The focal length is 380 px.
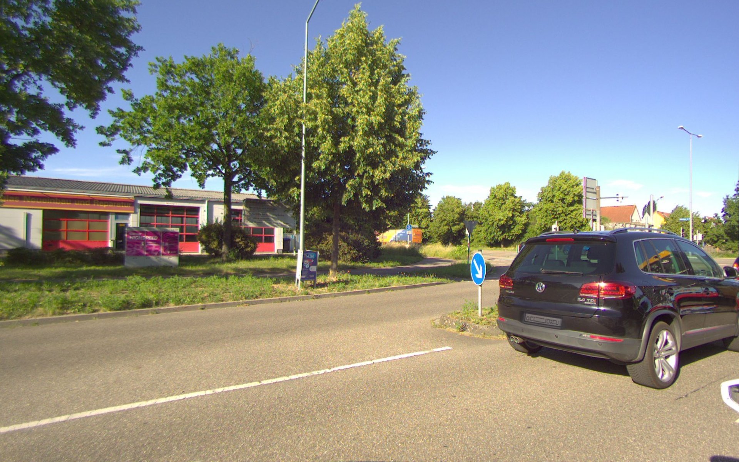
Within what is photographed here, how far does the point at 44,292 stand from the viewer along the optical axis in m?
8.47

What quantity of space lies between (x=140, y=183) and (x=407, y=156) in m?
30.2

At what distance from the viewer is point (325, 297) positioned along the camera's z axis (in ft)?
34.9

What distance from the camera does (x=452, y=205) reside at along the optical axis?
78.8 meters

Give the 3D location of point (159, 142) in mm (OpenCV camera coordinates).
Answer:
(-9055, -3733, 16115)

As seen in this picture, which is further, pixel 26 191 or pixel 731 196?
pixel 731 196

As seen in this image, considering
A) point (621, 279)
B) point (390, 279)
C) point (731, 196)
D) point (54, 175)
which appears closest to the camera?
point (621, 279)

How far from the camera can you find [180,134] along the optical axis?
16889 millimetres

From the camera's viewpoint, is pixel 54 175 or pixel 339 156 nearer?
pixel 339 156

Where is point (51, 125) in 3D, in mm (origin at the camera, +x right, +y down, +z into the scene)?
(-8125, -2629, 9594)

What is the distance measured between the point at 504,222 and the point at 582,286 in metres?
67.6

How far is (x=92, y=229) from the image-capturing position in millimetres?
25786

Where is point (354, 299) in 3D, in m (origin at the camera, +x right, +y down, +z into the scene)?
(-0.49, 1.70, 10.22)

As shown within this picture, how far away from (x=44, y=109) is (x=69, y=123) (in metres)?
0.50

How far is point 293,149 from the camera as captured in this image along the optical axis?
12.9 m

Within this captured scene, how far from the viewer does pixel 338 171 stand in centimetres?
1236

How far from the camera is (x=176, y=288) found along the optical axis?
9.70 meters

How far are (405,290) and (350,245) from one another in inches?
393

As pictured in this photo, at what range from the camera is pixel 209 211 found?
29527 mm

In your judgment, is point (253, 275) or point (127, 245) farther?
point (127, 245)

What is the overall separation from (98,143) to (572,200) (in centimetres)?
6219

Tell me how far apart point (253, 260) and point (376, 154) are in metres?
9.83

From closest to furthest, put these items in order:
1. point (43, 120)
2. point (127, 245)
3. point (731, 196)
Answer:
point (43, 120), point (127, 245), point (731, 196)
